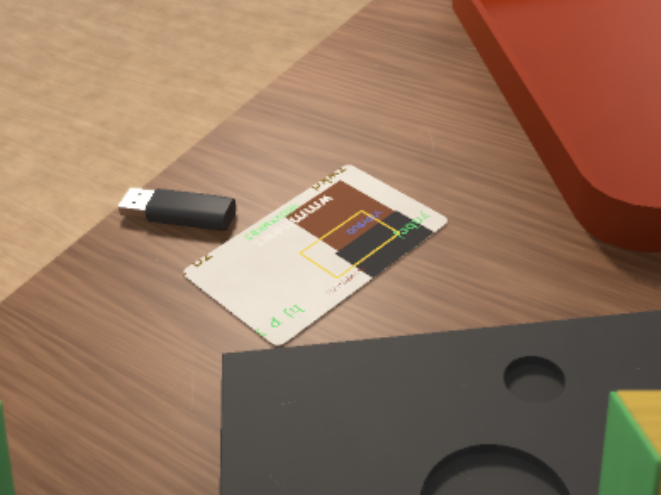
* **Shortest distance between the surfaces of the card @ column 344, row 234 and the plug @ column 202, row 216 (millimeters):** 5
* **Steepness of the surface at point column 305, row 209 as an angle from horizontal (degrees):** 0
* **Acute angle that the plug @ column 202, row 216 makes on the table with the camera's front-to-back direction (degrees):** 71
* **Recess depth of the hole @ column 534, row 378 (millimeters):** 4
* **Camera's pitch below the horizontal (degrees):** 42
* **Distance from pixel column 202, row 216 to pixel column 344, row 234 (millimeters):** 54
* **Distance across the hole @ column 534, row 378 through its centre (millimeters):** 18
